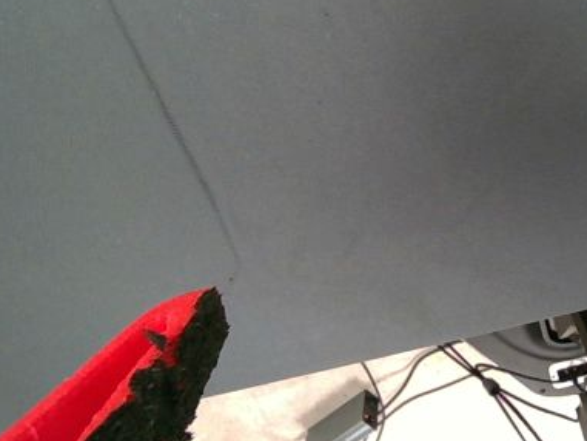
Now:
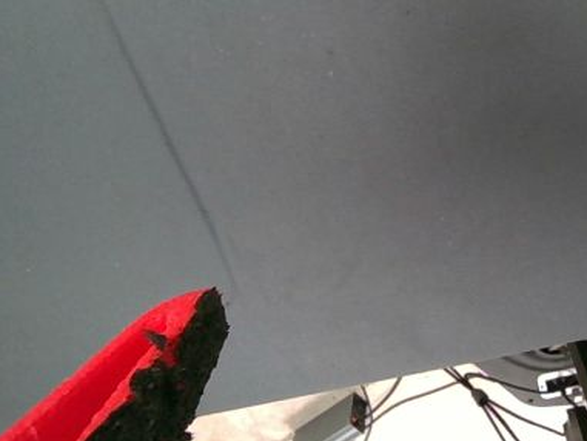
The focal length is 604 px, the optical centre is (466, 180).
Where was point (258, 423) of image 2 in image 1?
[270, 423]
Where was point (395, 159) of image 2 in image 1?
[396, 123]
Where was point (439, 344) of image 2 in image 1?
[447, 316]
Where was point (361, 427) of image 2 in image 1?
[373, 424]
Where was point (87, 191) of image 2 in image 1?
[85, 166]
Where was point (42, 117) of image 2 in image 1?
[37, 90]
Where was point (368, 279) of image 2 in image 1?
[373, 250]
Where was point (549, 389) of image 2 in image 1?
[560, 378]
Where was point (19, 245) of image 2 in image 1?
[19, 224]
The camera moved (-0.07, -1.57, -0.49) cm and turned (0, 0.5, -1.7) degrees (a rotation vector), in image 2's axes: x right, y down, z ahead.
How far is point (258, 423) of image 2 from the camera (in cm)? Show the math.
Same point in image 1: (270, 423)
Lens distortion: small
With the camera's turn undone = (270, 423) rotated by (0, -0.5, 1.7) degrees = (257, 418)
Parallax in y = 418 - 423 = -5 px, too small to triangulate
Depth ~ 157.2 cm
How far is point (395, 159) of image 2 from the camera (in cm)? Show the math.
Same point in image 1: (396, 123)
Lens distortion: small
With the camera's turn undone = (396, 123) rotated by (0, -0.5, 1.7) degrees = (392, 121)
Parallax in y = 121 - 159 = -38 px
Pixels from centre = 121 - 180 = -59 px
Depth = (focal length * move down - pixels from centre * move ahead) / parallax = (604 * (-1.57) - (-59) * (-0.49)) / (-38) = (-948.28 - 28.91) / (-38) = -977.19 / (-38) = 25.7 cm
